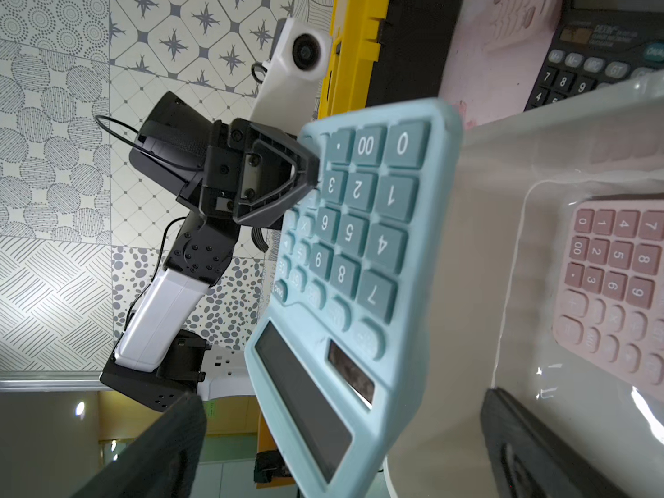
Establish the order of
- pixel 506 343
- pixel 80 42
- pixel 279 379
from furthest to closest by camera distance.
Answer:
pixel 80 42, pixel 506 343, pixel 279 379

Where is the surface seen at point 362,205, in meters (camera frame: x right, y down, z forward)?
(0.013, -0.018, 0.128)

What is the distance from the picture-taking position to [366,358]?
0.391 feet

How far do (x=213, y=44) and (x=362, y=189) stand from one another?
2.163ft

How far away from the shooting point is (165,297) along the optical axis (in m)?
0.355

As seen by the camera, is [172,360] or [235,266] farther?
[235,266]

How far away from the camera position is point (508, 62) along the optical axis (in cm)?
36.0

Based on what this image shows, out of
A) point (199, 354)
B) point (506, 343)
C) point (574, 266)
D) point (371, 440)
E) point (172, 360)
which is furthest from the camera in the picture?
point (199, 354)

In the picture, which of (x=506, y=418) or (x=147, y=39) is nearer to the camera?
(x=506, y=418)

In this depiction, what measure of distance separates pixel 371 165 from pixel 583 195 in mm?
242

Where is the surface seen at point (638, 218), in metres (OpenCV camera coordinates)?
(0.217, -0.020, 0.208)

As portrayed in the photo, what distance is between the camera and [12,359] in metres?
0.747

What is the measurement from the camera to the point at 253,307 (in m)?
0.821

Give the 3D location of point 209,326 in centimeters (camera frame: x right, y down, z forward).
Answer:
(-32.1, 18.9, 81.6)

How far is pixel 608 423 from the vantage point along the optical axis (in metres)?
0.238

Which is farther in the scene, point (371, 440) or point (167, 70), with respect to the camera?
point (167, 70)

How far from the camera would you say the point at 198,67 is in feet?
2.037

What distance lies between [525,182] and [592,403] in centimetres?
18.0

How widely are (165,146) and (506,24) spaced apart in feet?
1.280

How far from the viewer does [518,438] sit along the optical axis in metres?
0.078

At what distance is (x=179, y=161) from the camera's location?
0.269 metres

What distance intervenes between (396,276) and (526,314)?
9.74 inches

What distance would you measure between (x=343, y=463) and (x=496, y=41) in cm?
44.4
